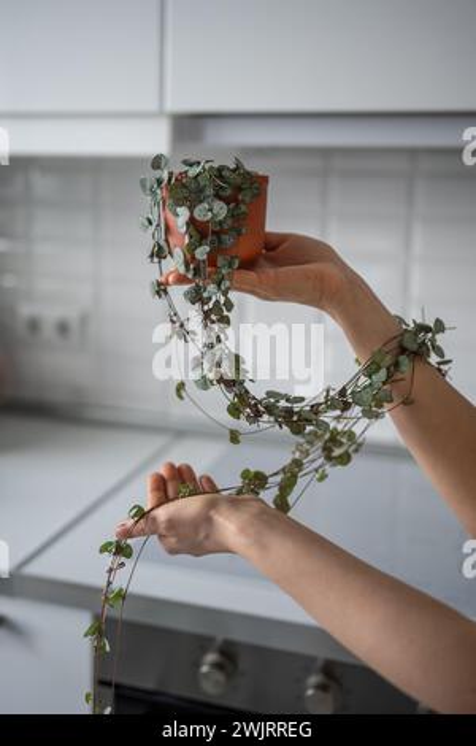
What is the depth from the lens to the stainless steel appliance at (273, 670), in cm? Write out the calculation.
Edge pixels: (97, 677), (416, 703)
Real span parallel to the image plane ≈ 39.9 cm
Span in the image = √((416 - 97)² + (703 - 677)²) = 320 px
Focal length ≈ 790 px
Depth = focal length × real span / span in the image = 790 × 39.9 / 320 = 98.5 cm
